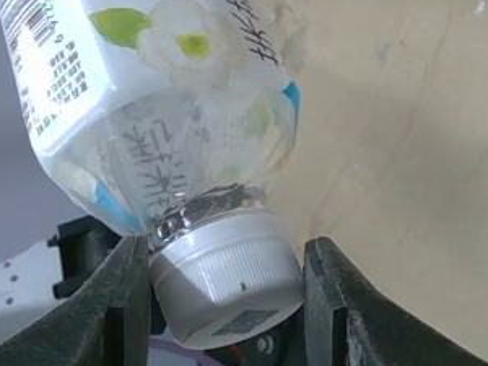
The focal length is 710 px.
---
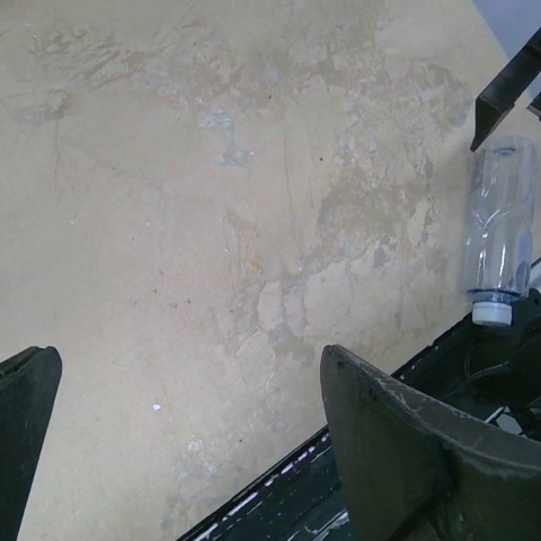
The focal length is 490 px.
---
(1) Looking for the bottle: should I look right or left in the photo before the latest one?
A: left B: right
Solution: A: left
